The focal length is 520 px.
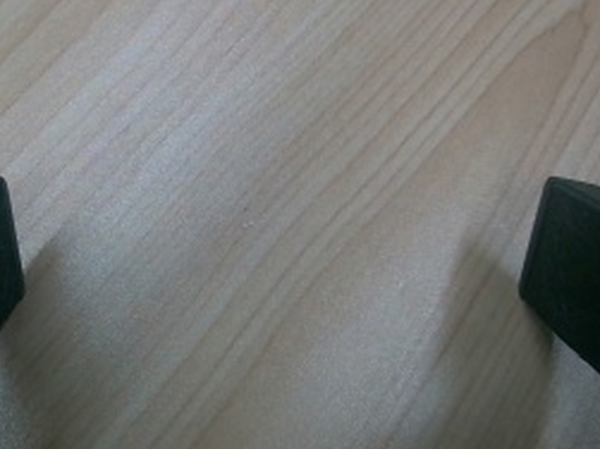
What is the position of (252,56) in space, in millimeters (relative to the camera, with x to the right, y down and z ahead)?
(-11, -37, 114)

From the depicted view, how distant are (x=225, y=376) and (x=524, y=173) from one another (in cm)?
7.2

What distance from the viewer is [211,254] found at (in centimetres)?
9.7

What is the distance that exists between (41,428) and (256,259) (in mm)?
47

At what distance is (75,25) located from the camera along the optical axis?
11.1cm

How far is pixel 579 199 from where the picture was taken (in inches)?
3.14

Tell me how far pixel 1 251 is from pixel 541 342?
9.4 centimetres

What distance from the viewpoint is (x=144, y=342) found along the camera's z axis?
0.090 metres

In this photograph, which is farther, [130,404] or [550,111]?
[550,111]

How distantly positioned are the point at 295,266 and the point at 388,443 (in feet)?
0.111

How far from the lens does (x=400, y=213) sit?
10.4 centimetres

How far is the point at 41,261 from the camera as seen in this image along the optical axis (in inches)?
3.62

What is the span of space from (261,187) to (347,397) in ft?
0.137

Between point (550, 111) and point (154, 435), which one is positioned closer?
point (154, 435)

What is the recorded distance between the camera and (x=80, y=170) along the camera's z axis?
0.099 metres

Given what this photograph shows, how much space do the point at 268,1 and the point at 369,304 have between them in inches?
2.88

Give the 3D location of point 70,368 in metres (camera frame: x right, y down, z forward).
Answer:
(-0.040, 0.025, 0.086)

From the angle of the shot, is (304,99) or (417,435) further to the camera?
(304,99)

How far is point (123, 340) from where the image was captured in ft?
0.293

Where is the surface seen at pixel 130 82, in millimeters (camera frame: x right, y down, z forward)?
(-37, -31, 108)

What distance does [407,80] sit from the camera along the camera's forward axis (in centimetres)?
11.6
